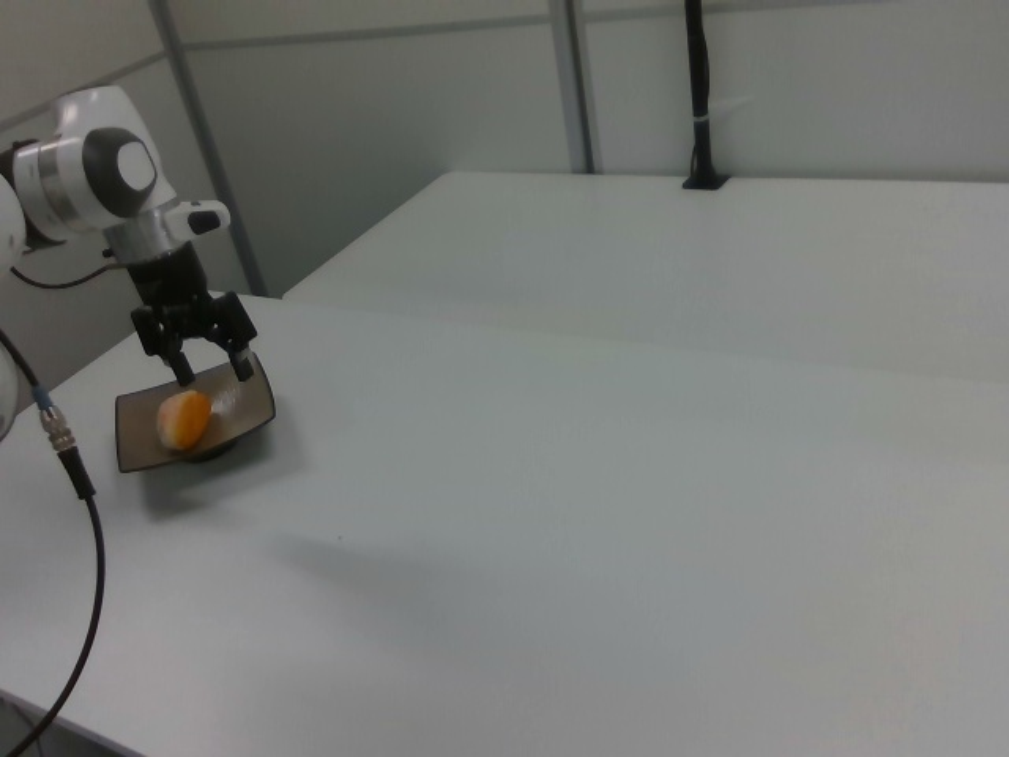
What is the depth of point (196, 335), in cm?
110.0
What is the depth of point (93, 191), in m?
0.90
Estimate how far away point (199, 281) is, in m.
1.07
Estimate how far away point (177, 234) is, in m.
1.04
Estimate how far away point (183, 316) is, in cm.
109.1
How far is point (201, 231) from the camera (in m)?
1.05
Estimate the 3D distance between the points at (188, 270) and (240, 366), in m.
0.12
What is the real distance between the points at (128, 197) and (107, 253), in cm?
14.1
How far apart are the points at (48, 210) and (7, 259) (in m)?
0.22
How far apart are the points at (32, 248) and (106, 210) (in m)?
0.10
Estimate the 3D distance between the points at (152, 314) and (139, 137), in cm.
21.5
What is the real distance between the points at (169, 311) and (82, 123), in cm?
23.7
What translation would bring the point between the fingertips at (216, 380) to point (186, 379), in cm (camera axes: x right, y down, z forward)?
-4.1, -0.2, 1.5
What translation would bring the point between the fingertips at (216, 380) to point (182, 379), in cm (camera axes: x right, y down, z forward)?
-4.4, -0.2, 0.8
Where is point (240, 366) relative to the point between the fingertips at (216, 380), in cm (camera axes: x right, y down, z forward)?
3.8, -1.6, -3.6
